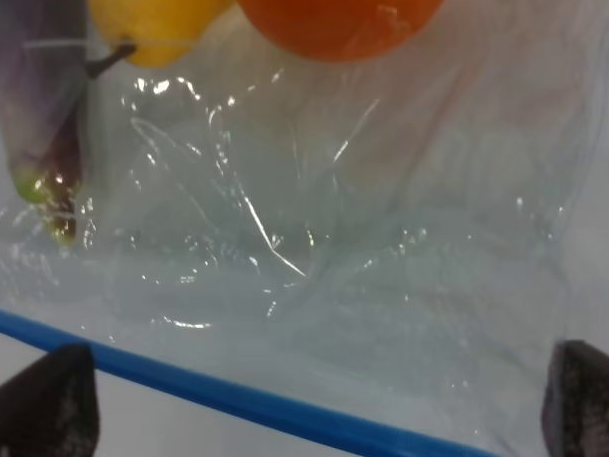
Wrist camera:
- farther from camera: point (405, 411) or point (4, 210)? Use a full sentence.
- Measured from the camera, the farther of point (405, 411) and point (4, 210) is point (4, 210).
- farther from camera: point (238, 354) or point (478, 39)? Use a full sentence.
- Measured from the camera, the farther of point (238, 354) and point (478, 39) is point (238, 354).
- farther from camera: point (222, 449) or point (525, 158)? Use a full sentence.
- Measured from the camera, the farther of point (222, 449) and point (525, 158) is point (222, 449).
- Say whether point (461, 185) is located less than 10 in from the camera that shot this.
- yep
